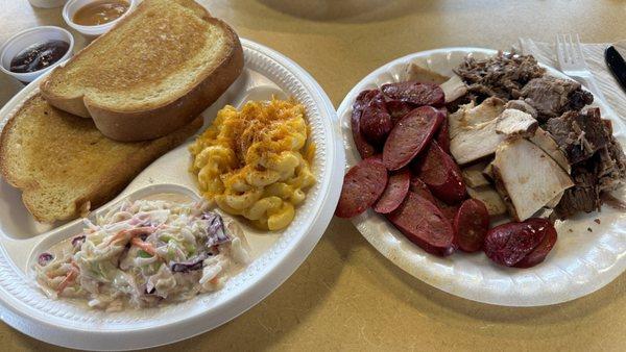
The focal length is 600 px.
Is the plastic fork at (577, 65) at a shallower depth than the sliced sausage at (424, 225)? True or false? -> False
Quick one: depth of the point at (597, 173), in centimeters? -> That's 40.8 cm.
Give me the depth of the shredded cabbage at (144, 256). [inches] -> Its depth is about 14.2 in.
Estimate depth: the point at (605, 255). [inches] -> About 15.2 in.
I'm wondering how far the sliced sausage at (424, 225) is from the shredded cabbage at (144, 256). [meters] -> Looks like 0.178 m.
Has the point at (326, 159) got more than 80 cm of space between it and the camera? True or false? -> False
